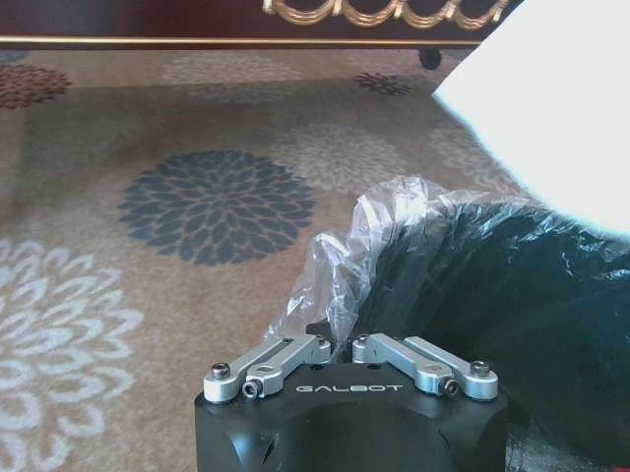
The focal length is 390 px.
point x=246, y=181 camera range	84 cm
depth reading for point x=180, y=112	104 cm
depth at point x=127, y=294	59 cm
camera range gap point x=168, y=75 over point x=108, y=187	44 cm
